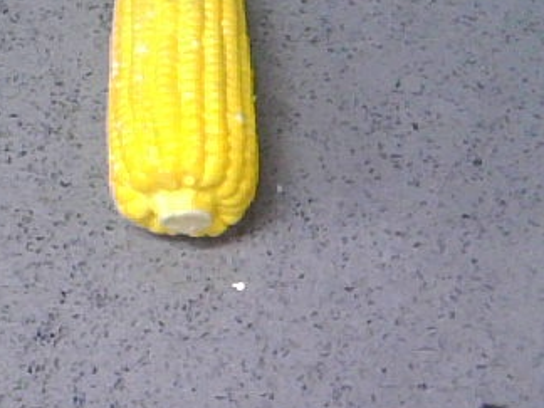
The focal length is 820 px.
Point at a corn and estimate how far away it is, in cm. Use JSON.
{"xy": [180, 83], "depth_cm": 27.3}
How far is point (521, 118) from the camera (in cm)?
31.8
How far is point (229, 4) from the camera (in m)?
0.297
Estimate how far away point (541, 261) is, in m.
0.288
